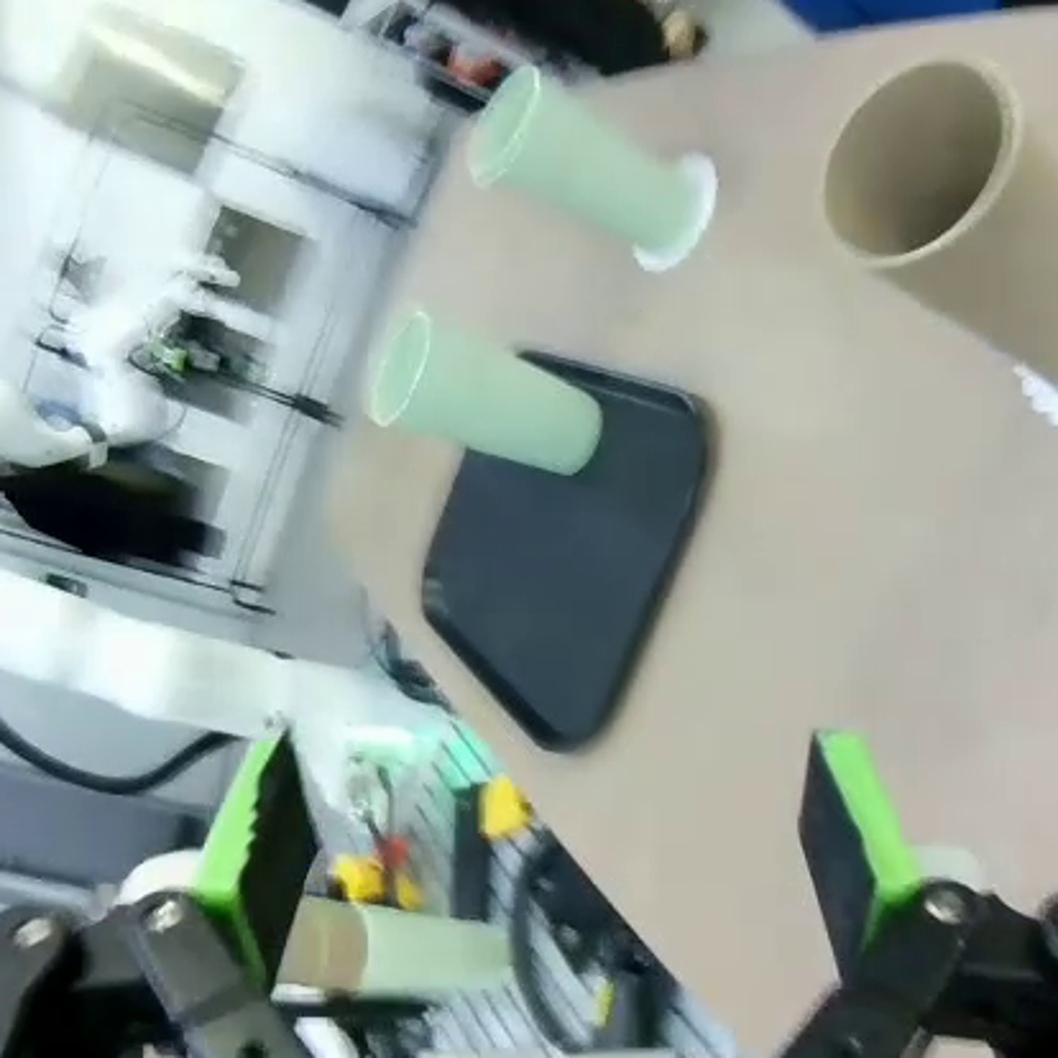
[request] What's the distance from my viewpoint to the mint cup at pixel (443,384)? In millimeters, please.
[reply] 616
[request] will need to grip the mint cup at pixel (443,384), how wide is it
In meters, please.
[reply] 0.073
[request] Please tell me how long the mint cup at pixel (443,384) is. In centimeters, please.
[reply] 17.1
